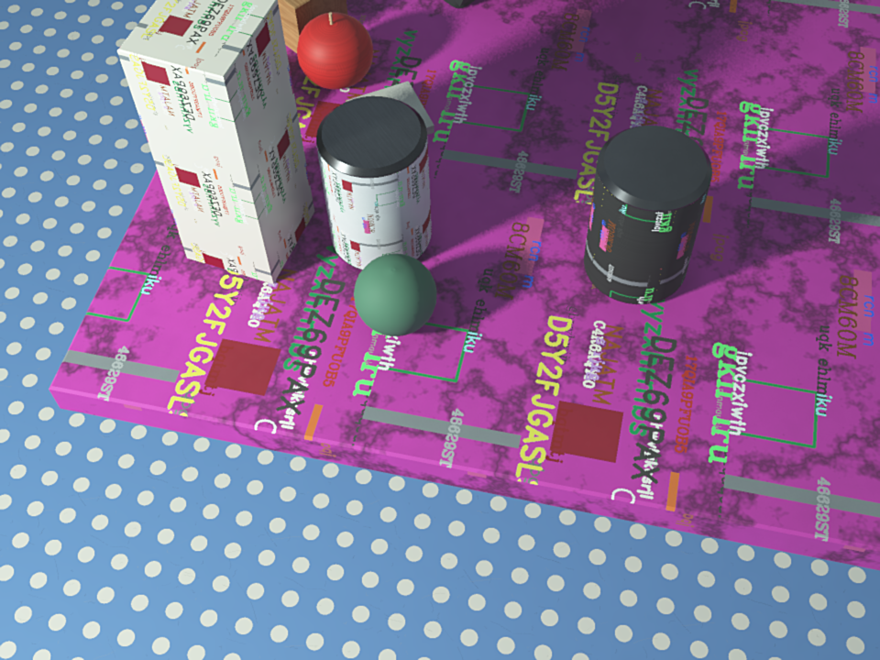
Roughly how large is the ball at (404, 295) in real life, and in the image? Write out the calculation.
Actual size ≈ 5.5 cm
Edges: (354, 295), (436, 295)
Apparent size = 436 - 354 = 82 px
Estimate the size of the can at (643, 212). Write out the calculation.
Actual size ≈ 12.5 cm
Edges: (621, 300), (665, 126)
Apparent size = √((665 - 621)² + (300 - 126)²) = 179 px
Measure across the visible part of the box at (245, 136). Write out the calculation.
Actual size ≈ 10.0 cm
Edges: (152, 153), (299, 127)
Apparent size = √((299 - 152)² + (153 - 127)²) = 149 px
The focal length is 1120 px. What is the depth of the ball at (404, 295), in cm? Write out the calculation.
Distance from the camera = focal length · actual size / apparent size = 1120 · 5.5 / 82 = 75.1 cm
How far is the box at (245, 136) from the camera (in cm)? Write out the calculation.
Distance from the camera = focal length · actual size / apparent size = 1120 · 10.0 / 149 = 75.2 cm
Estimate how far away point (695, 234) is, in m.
0.752
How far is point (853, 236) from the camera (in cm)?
82.5
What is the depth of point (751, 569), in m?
1.581
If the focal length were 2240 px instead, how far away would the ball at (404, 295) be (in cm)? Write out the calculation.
Distance from the camera = focal length · actual size / apparent size = 2240 · 5.5 / 82 = 150.2 cm
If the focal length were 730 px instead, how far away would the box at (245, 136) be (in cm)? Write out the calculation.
Distance from the camera = focal length · actual size / apparent size = 730 · 10.0 / 149 = 49.0 cm
